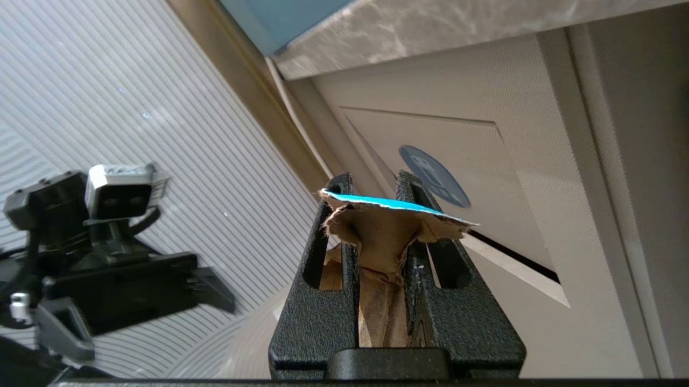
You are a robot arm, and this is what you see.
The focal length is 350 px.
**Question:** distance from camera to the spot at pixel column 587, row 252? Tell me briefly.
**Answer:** Roughly 22.7 cm from the viewpoint.

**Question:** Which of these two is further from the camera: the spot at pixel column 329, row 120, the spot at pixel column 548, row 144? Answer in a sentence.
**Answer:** That's the spot at pixel column 329, row 120.

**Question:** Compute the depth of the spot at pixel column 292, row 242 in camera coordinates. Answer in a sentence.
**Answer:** The camera is 67.4 cm from the spot at pixel column 292, row 242.

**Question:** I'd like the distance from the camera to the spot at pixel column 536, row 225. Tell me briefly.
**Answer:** 26.5 cm.

